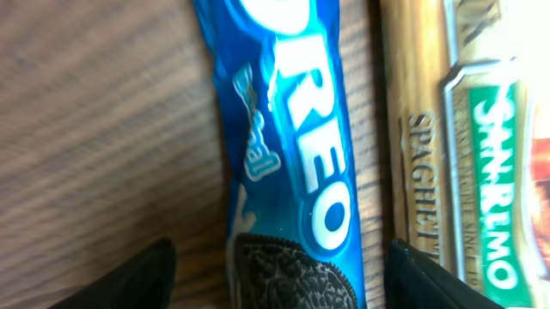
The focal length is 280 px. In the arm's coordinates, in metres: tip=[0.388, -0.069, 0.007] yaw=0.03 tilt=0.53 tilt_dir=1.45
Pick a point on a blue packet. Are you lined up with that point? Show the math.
Blue packet: pixel (295, 262)
Going straight down, the gripper lands at: (273, 253)
Offset right in the picture ≈ 0.004 m
Offset up in the picture ≈ 0.005 m (measured in the arm's xy plane; from this camera angle, the point appears below the landing spot)
Picture right, in the arm's axes = (cos(yaw), sin(yaw)) = (cos(0.03), sin(0.03)) = (1.000, 0.030)
Picture up, in the arm's axes = (-sin(yaw), cos(yaw)) = (-0.030, 1.000)
Move = offset right × picture right + offset up × picture up = 0.004 × (1.000, 0.030) + 0.005 × (-0.030, 1.000) = (0.004, 0.005) m
Goal = tip + move = (0.388, -0.069) + (0.004, 0.005) = (0.392, -0.064) m
Length of the move = √(0.004² + 0.005²) = 0.006 m
Lined up (within 0.02 m)? 0.006 < 0.02, so yes
